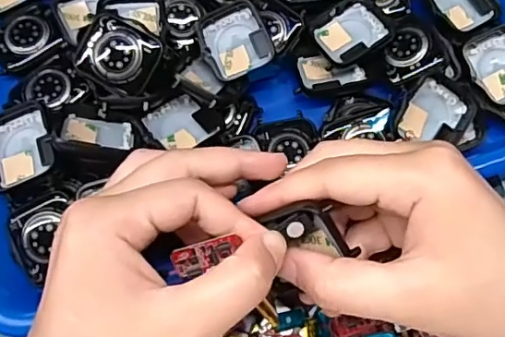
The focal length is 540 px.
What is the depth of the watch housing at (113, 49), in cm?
27.2
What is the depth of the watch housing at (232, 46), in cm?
29.9
